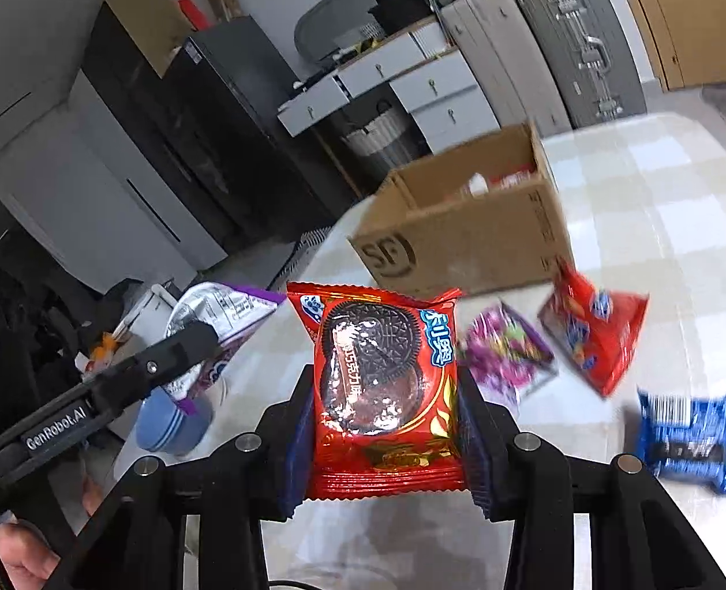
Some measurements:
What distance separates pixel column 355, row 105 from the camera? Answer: approximately 1671 mm
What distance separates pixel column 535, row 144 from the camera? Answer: approximately 280 mm
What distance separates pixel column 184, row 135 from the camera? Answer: approximately 2085 mm
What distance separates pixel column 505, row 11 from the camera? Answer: approximately 934 mm
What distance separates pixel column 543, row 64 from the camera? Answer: approximately 1041 mm
